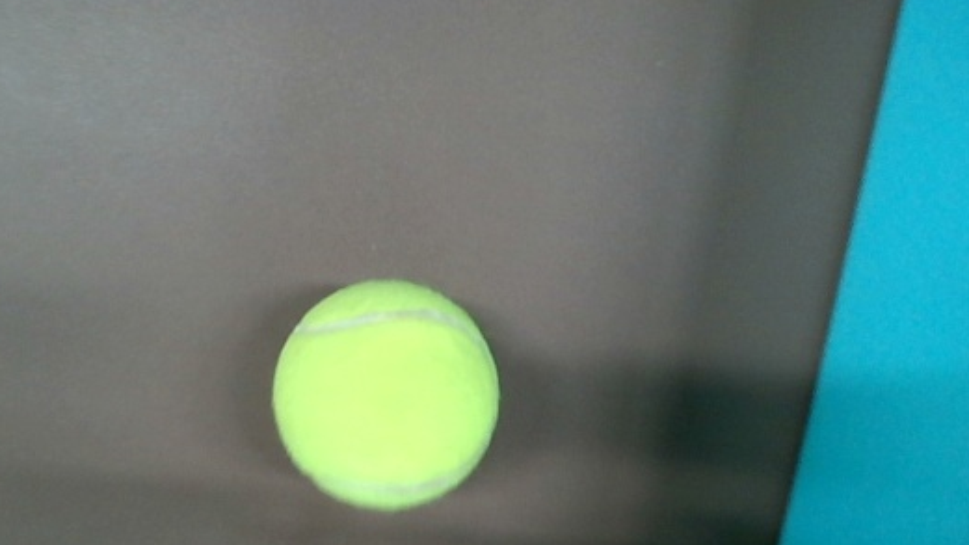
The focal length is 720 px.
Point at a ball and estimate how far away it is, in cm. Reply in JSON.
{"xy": [387, 393], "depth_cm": 19.9}
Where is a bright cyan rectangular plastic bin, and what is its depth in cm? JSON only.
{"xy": [902, 382], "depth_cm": 20.5}
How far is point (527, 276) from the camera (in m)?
0.244
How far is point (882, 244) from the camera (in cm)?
22.5
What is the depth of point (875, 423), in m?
0.214
